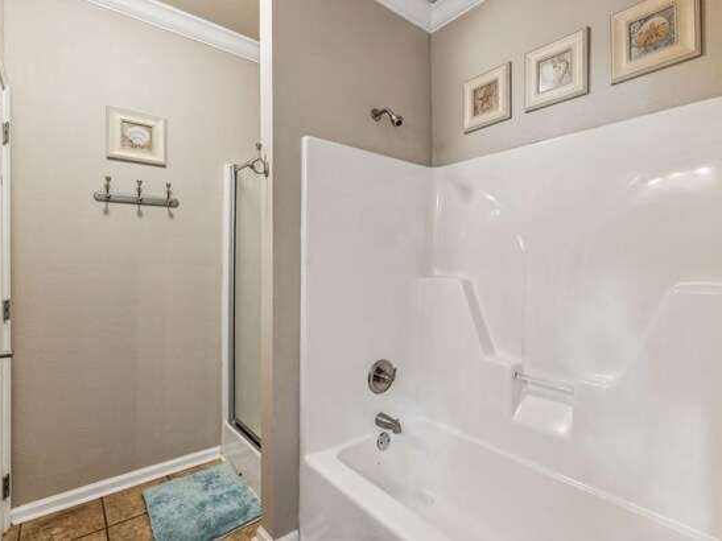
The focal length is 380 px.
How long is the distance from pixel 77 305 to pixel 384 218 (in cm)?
169

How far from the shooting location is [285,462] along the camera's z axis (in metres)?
1.59

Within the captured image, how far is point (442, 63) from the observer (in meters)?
2.03

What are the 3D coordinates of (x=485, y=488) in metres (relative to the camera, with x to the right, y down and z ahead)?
(0.53, 0.93, 1.61)

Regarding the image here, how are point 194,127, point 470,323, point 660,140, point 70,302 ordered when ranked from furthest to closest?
point 194,127, point 70,302, point 470,323, point 660,140

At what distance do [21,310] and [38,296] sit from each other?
92 mm

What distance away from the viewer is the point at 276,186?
157 cm

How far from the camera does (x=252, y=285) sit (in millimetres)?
2388

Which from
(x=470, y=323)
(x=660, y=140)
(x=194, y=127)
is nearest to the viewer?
(x=660, y=140)

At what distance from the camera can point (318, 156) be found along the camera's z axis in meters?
1.63

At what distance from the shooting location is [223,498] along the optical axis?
2.10m

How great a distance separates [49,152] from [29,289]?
0.69 m

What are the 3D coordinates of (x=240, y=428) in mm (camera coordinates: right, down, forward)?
(-730, 969, 2410)

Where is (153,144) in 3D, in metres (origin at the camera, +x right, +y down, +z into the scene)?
(-1.21, -0.74, 2.34)

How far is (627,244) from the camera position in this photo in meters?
1.31

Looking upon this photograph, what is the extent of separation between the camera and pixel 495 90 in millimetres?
1755

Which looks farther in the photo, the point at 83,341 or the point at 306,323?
the point at 83,341

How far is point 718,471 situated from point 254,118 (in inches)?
114

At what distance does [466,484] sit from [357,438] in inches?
20.6

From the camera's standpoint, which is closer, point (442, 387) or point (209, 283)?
point (442, 387)

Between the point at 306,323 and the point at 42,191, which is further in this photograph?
the point at 42,191

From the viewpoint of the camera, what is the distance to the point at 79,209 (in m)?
2.12

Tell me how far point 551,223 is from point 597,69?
0.61m
